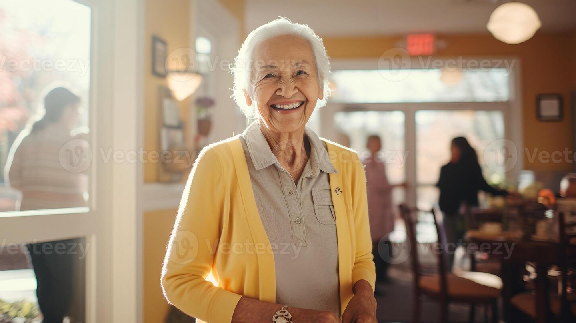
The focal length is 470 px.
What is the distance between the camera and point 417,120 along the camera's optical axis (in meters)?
6.73

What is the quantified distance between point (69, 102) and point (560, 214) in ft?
8.52

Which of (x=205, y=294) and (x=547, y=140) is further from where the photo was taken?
(x=547, y=140)

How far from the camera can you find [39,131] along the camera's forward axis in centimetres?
209

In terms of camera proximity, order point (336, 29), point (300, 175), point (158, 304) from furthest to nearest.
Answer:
point (336, 29), point (158, 304), point (300, 175)

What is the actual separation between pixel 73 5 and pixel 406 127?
5.18m

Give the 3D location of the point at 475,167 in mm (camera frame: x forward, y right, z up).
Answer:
(5172, 2015, -62)

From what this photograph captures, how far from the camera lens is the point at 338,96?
265 inches

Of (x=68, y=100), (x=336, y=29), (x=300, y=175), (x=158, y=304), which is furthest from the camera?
(x=336, y=29)

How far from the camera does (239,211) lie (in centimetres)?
117

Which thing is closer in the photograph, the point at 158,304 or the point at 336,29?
the point at 158,304

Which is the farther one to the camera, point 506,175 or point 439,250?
point 506,175

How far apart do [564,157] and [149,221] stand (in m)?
5.63

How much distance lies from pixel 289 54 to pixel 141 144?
1.56 metres

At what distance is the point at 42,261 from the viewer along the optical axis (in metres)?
2.06

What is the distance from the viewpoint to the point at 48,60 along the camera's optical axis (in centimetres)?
217

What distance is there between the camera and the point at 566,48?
6.40 m

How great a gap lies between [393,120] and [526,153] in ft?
5.86

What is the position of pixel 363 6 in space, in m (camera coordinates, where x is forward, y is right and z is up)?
(5.27, 0.83, 1.71)

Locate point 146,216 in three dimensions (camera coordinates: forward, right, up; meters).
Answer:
(2.70, -0.83, -0.32)

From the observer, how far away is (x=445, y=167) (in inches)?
210

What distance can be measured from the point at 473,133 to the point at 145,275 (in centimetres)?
536

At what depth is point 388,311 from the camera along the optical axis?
176 inches
